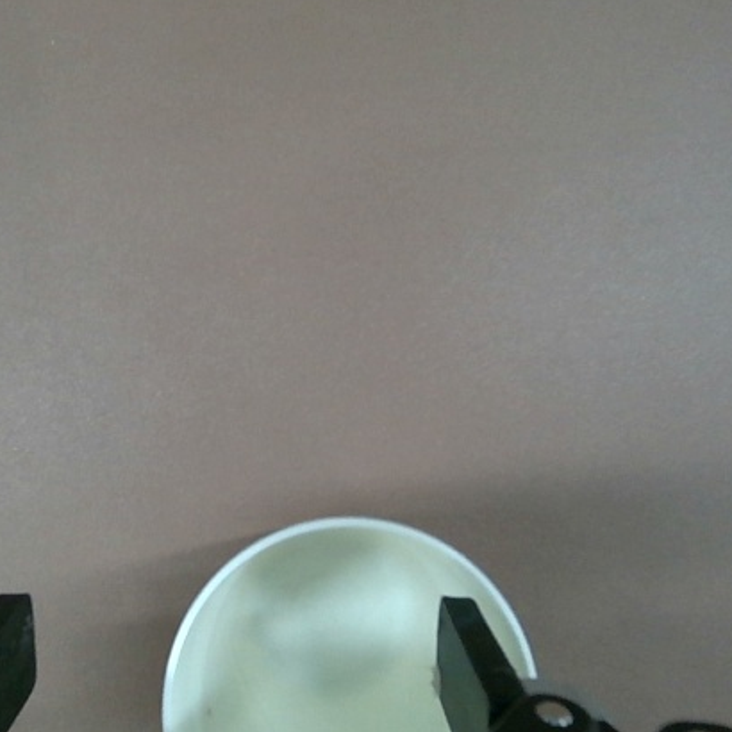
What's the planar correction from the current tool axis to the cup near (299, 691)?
It's 1.6 cm right and 3.9 cm down in the gripper's frame.
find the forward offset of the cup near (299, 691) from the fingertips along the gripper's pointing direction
4.4 cm ahead.
